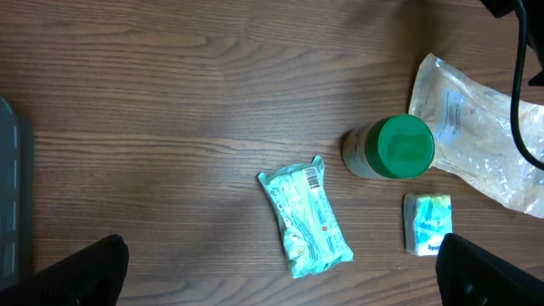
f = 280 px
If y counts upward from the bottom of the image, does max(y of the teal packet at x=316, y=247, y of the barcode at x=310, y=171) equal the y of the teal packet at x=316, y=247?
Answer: no
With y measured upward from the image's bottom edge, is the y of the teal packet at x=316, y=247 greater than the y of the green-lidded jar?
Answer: no
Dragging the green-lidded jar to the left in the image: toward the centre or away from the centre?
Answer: toward the centre
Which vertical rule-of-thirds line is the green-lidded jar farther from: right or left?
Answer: left
